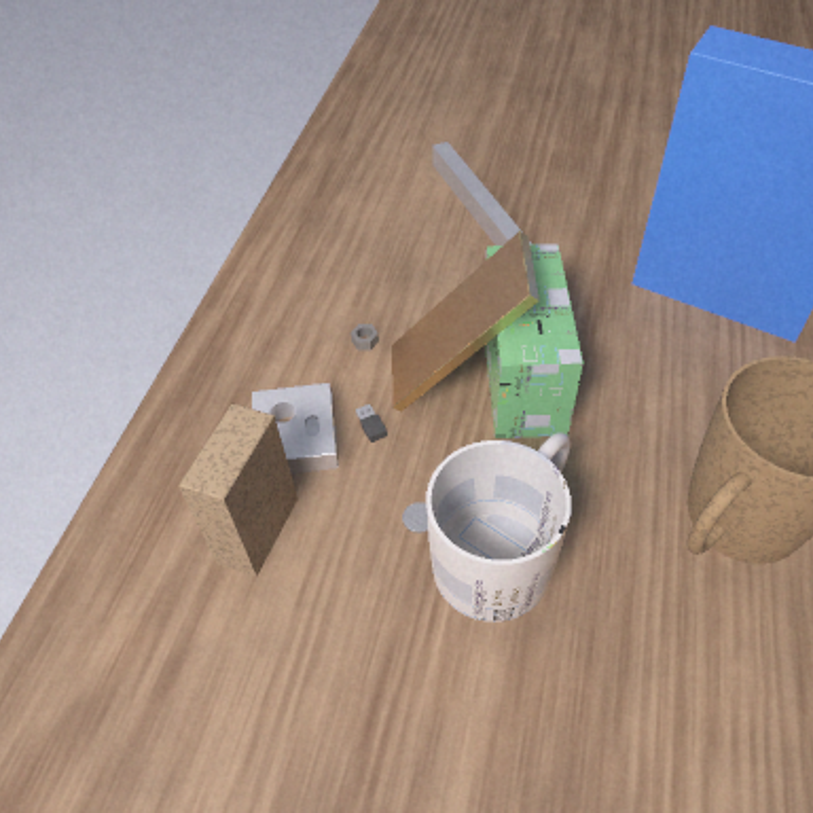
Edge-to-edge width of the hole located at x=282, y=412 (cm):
2
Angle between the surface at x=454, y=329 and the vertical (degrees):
40
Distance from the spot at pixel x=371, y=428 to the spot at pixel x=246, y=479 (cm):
14
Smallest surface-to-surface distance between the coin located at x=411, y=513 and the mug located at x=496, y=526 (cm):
1
